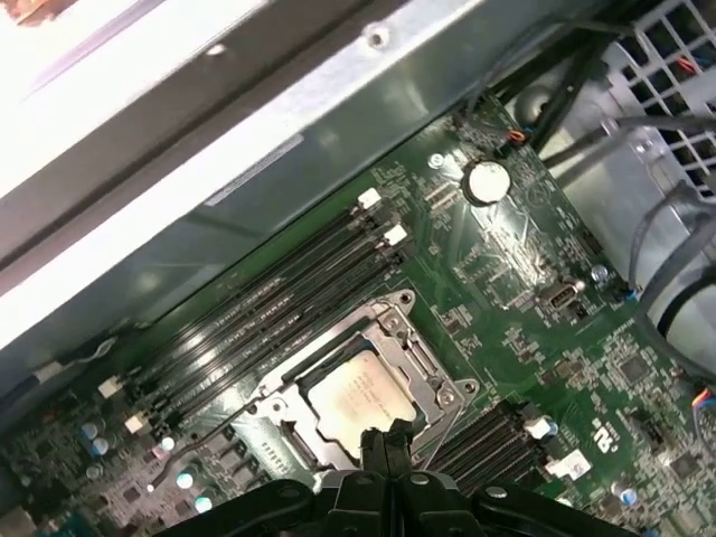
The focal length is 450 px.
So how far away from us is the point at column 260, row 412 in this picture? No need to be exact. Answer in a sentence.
Relative to the camera, the point at column 260, row 412 sits at a depth of 22 centimetres.
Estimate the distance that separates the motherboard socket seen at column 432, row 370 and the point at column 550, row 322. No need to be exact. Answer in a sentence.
The segment joining the motherboard socket seen at column 432, row 370 and the point at column 550, row 322 has a length of 7 centimetres.
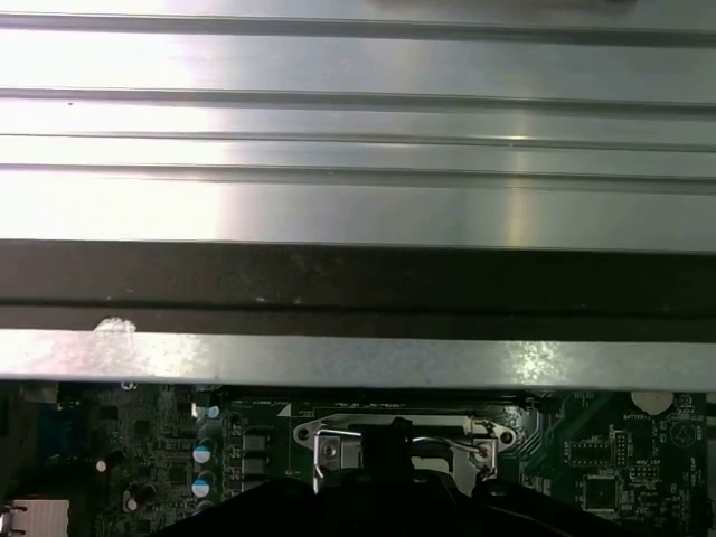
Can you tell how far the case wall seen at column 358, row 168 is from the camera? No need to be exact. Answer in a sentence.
The camera sees the case wall seen at column 358, row 168 at a depth of 24 centimetres.
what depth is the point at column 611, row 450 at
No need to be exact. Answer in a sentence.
Measured from the camera, the point at column 611, row 450 is 21 centimetres away.
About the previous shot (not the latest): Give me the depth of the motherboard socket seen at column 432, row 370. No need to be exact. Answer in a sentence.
The estimated depth of the motherboard socket seen at column 432, row 370 from the camera is 22 centimetres.
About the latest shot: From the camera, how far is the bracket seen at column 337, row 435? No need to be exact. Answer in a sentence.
The camera sees the bracket seen at column 337, row 435 at a depth of 20 centimetres.
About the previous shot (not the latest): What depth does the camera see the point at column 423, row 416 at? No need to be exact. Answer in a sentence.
In camera coordinates, the point at column 423, row 416 has a depth of 22 centimetres.
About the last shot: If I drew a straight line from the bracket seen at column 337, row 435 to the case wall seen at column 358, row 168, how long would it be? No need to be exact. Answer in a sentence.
The segment joining the bracket seen at column 337, row 435 and the case wall seen at column 358, row 168 has a length of 14 centimetres.
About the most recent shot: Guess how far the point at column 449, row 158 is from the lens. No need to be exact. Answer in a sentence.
The estimated depth of the point at column 449, row 158 from the camera is 24 centimetres.
